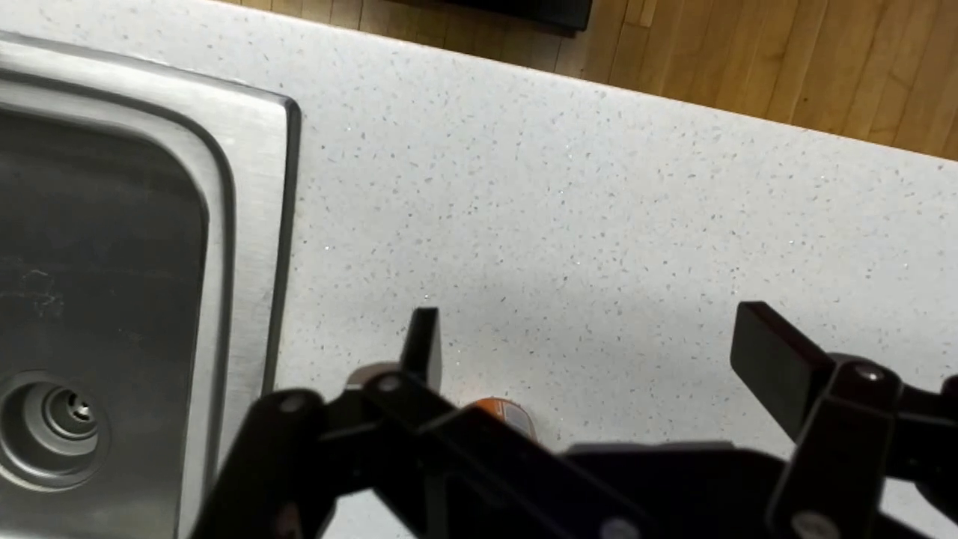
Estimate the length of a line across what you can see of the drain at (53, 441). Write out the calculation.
True size ≈ 9.6 cm
Endpoints: (53, 379), (53, 488)
Size in pixels = 488 − 379 = 109 px
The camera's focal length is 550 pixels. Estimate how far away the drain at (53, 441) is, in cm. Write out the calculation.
Depth = focal length × true size ÷ size in pixels = 550 × 9.6 ÷ 109 = 48.4 cm
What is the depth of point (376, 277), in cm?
35.3
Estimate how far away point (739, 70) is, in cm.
110.4
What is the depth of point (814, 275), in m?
0.362
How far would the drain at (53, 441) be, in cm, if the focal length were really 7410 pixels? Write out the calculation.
Depth = focal length × true size ÷ size in pixels = 7410 × 9.6 ÷ 109 = 652.6 cm
